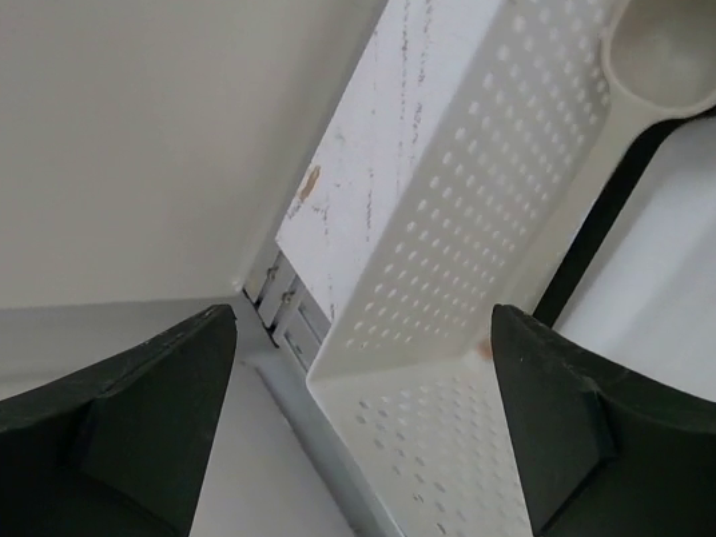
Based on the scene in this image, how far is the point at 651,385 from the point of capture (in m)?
0.084

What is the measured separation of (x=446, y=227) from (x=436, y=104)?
0.121 m

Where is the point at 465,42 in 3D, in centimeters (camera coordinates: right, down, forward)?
(5.7, -12.0, 27.1)

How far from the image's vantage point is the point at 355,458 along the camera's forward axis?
0.190 metres

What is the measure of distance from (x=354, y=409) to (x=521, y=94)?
13.0 centimetres

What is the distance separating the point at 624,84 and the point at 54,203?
0.317 meters

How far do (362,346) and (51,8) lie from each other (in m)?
0.221

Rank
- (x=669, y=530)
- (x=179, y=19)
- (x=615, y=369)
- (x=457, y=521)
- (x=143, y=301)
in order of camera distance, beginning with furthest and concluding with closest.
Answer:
(x=143, y=301), (x=179, y=19), (x=457, y=521), (x=615, y=369), (x=669, y=530)

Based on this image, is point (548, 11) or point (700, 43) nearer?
point (548, 11)

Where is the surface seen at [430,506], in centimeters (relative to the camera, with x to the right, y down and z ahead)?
(2.5, 8.3, 18.2)

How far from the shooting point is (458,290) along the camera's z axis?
226 millimetres

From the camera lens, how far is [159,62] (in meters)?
0.298

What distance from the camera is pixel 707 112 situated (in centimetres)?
18.5

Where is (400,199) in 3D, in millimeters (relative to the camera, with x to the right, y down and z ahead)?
(14, -23, 170)

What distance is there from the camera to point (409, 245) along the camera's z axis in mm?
187

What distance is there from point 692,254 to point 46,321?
0.404 meters

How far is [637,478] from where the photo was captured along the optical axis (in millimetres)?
64

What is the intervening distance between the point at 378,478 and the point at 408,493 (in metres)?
0.012

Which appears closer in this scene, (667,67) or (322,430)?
(667,67)

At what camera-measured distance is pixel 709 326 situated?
0.609ft

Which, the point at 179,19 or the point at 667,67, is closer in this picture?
the point at 667,67

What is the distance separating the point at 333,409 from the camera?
0.200m

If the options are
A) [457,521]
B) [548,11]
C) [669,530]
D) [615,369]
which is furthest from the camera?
[457,521]
